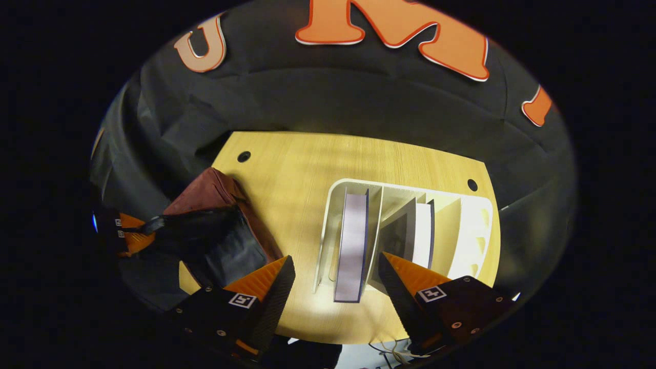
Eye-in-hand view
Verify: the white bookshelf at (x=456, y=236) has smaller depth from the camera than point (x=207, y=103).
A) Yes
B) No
A
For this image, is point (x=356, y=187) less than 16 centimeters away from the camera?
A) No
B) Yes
A
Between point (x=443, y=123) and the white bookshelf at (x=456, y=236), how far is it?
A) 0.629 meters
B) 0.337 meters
B
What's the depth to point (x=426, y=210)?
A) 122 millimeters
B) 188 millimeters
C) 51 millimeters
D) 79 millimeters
B
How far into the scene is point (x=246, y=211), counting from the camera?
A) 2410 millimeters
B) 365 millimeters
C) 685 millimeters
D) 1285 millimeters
B
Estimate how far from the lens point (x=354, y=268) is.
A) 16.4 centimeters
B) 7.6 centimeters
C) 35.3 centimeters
A
